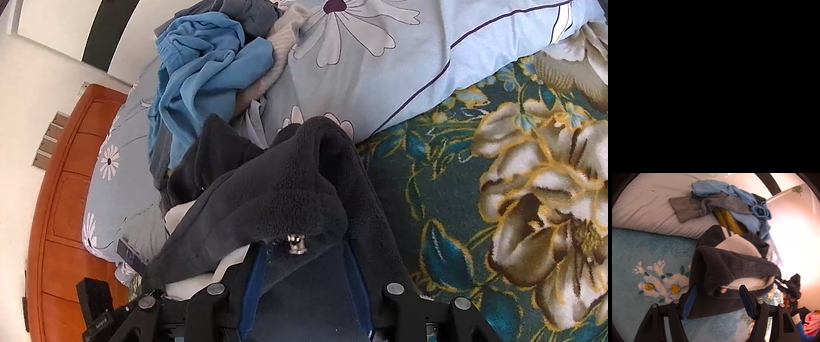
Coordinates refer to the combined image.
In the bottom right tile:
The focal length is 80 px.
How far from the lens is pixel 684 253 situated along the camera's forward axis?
0.20 meters

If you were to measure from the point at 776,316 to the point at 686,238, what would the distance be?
254 millimetres

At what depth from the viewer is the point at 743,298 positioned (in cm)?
9.0

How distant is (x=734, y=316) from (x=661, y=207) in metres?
0.36

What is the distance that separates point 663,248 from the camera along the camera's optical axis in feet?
0.55

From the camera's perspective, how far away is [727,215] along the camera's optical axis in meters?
0.22

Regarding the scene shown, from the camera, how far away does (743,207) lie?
235 mm

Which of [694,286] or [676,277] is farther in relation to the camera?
[676,277]

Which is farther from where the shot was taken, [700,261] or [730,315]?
[730,315]

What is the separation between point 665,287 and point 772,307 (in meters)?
0.19

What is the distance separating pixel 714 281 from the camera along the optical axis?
103 mm

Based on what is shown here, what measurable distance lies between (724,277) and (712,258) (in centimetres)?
2.9

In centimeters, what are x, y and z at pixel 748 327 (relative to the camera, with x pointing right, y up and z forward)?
(12.2, -24.3, 22.1)

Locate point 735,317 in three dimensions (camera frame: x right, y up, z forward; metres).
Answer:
(0.059, -0.165, 0.207)

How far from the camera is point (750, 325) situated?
0.755ft

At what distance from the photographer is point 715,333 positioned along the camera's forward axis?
0.507ft

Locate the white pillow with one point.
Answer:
[651, 209]

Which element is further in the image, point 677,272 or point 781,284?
point 781,284
